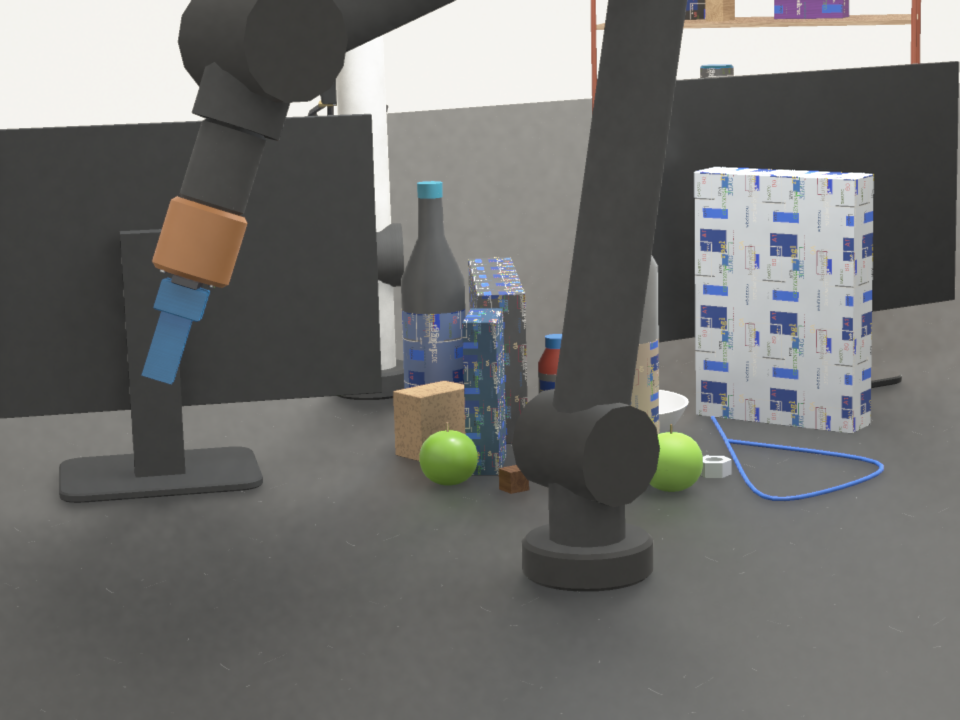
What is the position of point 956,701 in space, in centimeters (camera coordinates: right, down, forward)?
(36.3, 26.0, 156.0)

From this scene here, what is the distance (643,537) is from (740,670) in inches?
10.65

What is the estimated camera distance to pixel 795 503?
2118mm

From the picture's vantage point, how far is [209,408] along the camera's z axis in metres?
2.634

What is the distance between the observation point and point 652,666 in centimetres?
165.3

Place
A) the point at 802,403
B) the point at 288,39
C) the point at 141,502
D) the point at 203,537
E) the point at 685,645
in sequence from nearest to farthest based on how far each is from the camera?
the point at 288,39 → the point at 685,645 → the point at 203,537 → the point at 141,502 → the point at 802,403

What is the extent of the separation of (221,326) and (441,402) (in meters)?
0.266

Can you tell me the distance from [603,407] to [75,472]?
725 millimetres

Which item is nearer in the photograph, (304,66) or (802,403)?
(304,66)

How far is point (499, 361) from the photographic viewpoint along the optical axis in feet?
7.436

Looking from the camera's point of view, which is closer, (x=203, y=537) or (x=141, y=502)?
(x=203, y=537)

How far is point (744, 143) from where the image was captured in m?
2.581

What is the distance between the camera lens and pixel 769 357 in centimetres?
245.2

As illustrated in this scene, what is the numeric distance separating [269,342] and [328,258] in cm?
11.4

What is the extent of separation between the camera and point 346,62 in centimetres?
264.1

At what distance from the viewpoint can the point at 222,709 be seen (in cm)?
158.4

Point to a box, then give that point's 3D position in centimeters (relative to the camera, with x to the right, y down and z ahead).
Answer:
[426,415], at (-6.1, 6.3, 232.4)

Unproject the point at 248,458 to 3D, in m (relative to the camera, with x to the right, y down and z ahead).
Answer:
(-0.263, 0.112, 2.327)
